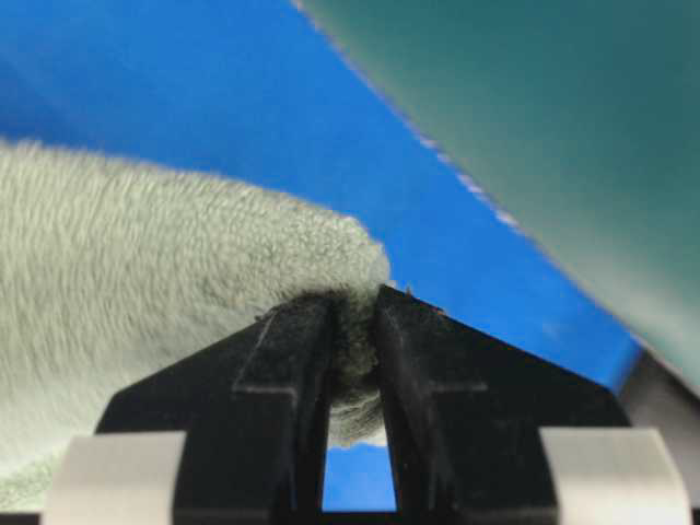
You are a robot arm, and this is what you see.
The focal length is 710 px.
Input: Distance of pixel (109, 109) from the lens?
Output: 37.4cm
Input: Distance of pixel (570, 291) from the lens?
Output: 47.0cm
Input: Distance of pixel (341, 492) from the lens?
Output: 39.4cm
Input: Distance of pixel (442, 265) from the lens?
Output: 43.4cm
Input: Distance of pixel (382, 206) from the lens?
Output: 42.6cm
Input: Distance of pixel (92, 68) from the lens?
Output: 37.4cm
